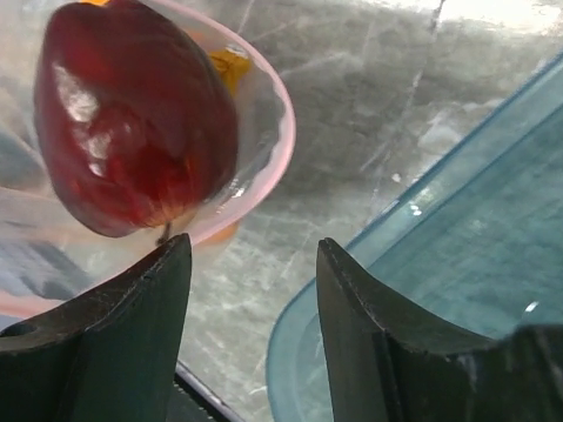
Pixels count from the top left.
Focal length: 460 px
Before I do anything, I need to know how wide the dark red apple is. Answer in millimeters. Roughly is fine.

approx. 68mm

